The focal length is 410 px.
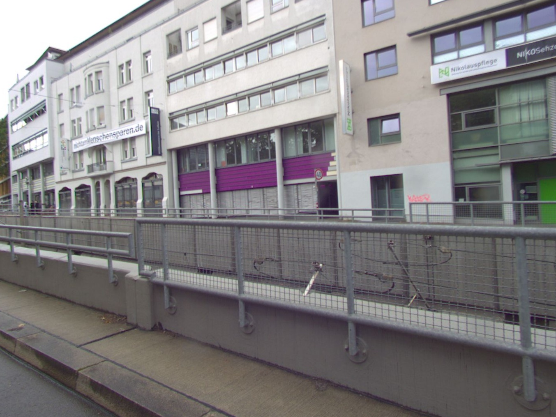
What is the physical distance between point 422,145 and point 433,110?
1766mm

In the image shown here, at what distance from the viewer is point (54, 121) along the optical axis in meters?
45.4

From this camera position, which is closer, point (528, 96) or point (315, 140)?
point (528, 96)

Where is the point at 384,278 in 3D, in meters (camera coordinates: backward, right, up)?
(-11.17, 2.77, -1.79)

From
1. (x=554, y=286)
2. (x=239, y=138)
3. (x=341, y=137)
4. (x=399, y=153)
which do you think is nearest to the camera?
(x=554, y=286)

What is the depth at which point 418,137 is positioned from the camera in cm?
2221

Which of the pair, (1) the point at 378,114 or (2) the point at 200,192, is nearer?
(1) the point at 378,114

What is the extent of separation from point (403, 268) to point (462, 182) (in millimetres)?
12622

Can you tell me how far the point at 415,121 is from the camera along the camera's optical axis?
2225 cm

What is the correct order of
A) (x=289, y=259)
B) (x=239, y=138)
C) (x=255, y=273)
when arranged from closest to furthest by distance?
(x=289, y=259) < (x=255, y=273) < (x=239, y=138)

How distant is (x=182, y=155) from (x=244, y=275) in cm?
2290

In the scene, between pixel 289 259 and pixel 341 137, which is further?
pixel 341 137

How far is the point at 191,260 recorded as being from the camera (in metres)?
15.6

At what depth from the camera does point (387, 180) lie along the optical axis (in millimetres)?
28304

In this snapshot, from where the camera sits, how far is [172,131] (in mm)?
33396

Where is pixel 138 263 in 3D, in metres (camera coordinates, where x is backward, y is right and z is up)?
(-17.74, -6.19, -2.41)

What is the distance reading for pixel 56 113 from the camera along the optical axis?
45039mm

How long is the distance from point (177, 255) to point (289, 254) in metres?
5.33

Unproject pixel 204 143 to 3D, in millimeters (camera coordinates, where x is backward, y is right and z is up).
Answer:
(-31567, -5719, 4925)

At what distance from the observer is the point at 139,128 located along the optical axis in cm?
3553

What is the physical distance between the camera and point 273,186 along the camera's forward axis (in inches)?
1120

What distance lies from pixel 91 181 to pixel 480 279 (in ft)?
128

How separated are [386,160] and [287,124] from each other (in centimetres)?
699
